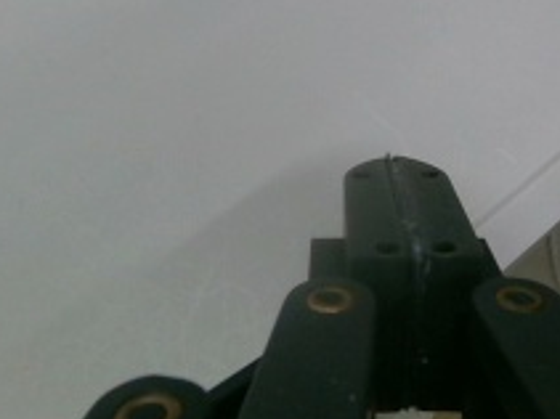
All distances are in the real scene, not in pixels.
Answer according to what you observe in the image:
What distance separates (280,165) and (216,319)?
0.115 feet

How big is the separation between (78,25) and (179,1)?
25 mm

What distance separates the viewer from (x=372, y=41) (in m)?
0.136

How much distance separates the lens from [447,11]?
136 millimetres

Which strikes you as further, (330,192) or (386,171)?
(330,192)

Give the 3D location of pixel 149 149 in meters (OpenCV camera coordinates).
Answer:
(-0.028, -0.013, 0.131)

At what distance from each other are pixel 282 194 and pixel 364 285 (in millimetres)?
51

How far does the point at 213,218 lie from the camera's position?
125 mm

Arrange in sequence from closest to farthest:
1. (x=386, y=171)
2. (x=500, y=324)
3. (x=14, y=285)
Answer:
(x=500, y=324), (x=386, y=171), (x=14, y=285)

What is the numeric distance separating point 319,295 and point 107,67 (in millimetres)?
91

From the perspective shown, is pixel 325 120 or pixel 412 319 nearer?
pixel 412 319

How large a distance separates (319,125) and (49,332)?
2.74 inches

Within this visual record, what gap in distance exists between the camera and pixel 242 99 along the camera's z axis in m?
0.133

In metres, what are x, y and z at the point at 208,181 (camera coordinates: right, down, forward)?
(-0.015, -0.006, 0.127)

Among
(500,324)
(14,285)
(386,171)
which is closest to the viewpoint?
(500,324)

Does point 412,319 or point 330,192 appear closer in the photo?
point 412,319

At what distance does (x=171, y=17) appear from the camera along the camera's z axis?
0.142 meters

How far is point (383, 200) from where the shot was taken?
90 millimetres

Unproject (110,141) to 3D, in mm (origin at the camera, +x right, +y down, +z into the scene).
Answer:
(-37, -15, 132)

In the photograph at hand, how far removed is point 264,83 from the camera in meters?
0.134

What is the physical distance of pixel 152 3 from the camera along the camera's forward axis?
0.144 m

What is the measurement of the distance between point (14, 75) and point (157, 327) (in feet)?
0.228

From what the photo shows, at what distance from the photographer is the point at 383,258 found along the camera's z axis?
0.077m
